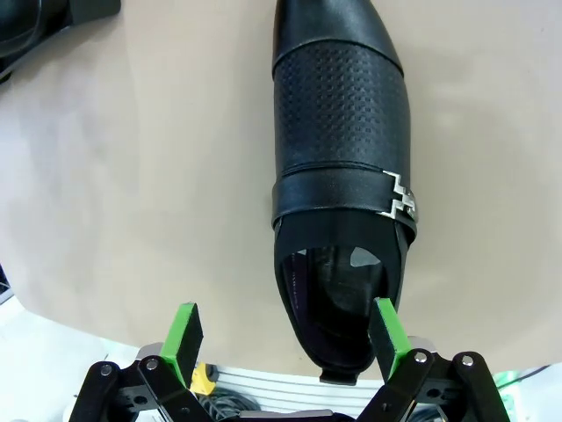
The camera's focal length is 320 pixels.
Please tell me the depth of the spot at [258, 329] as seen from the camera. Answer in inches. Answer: 12.4 in
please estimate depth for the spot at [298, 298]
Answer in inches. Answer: 6.9 in
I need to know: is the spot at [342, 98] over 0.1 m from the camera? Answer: yes
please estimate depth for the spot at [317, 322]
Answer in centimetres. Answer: 17.9 cm
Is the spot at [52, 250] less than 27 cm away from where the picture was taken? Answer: no
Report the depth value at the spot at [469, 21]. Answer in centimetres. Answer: 16.7 cm
